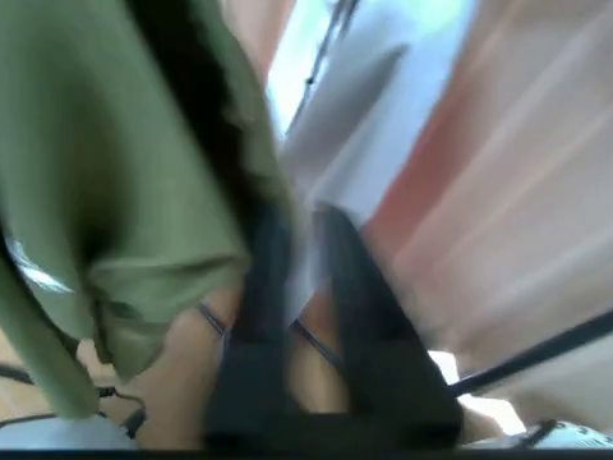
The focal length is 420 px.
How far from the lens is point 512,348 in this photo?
0.944 metres

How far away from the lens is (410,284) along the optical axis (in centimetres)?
105.0

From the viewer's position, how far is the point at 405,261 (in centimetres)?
101.2

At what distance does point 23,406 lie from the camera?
0.846 m

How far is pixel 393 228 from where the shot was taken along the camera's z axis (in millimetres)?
969
